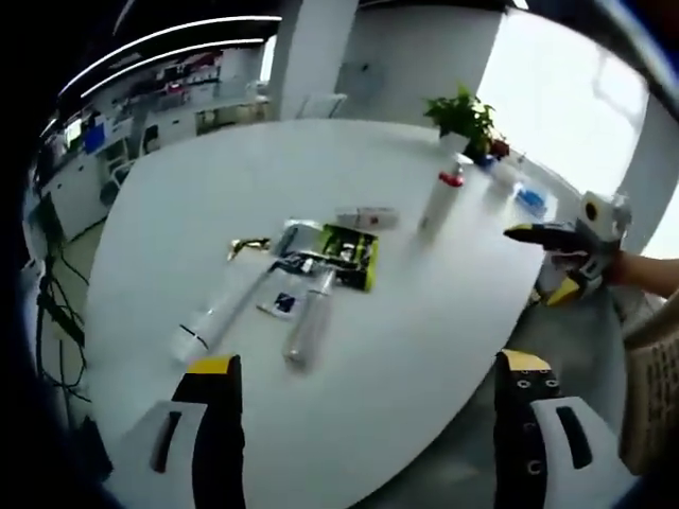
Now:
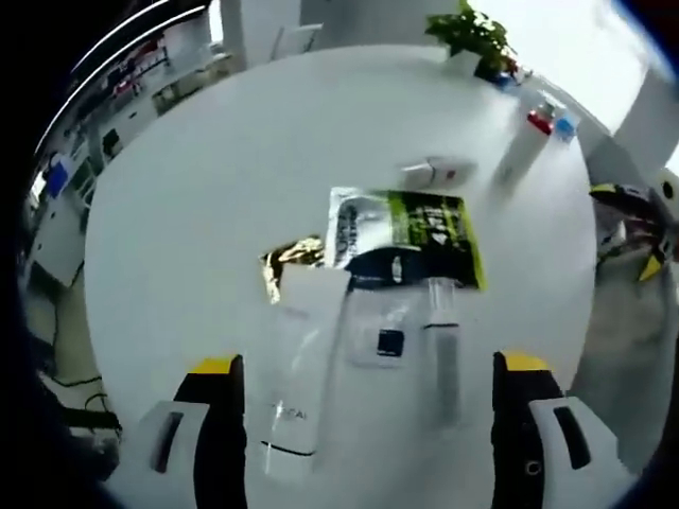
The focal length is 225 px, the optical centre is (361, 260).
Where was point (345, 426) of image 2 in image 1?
[235, 344]
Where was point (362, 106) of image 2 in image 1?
[339, 171]
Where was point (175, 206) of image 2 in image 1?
[193, 201]
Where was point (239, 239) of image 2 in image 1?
[225, 229]
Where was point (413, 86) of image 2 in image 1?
[391, 161]
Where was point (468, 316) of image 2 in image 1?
[348, 305]
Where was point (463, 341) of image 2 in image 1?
[338, 319]
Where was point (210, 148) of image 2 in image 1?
[227, 174]
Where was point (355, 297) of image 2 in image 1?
[275, 272]
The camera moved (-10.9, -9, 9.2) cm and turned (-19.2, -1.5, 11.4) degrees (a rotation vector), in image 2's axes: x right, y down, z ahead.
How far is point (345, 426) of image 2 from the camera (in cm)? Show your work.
Match in image 1: (235, 344)
Lens distortion: too large to triangulate
Estimated depth ≈ 14.6 cm
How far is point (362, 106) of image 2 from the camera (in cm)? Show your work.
Match in image 1: (339, 171)
Lens distortion: too large to triangulate
Estimated depth ≈ 36.0 cm
